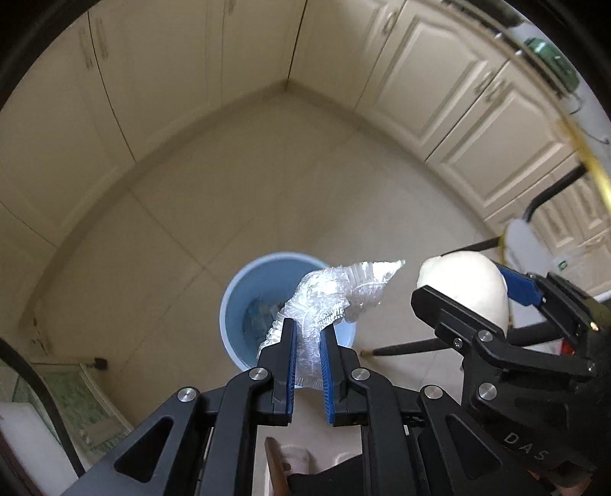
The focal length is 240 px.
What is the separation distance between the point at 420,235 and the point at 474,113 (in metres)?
0.635

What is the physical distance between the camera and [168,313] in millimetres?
662

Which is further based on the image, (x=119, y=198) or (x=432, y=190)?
(x=432, y=190)

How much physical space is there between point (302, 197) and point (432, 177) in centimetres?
74.3

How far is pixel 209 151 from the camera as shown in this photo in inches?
34.97

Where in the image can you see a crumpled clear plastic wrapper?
(336, 290)

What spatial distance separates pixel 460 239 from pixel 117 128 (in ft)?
4.782

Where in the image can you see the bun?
[466,286]

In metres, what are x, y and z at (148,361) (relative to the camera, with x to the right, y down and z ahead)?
(-0.474, 0.278, 0.599)

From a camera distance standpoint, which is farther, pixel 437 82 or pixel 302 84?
pixel 302 84

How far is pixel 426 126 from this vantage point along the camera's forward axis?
0.929 m

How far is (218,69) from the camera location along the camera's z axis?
68.7cm

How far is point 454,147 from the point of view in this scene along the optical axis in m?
0.920

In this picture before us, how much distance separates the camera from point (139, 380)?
57.4cm

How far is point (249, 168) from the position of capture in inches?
35.23

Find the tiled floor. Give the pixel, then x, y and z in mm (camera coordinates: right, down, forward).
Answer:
[306, 172], at (2, -392, 937)

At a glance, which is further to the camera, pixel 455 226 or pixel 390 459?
pixel 455 226

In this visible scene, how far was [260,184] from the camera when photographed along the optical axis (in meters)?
0.878

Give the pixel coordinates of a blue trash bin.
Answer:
[244,305]

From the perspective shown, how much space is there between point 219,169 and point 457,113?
3.466ft

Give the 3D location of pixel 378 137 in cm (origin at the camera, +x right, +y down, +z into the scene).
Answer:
(38.0, -69.7, 111.9)
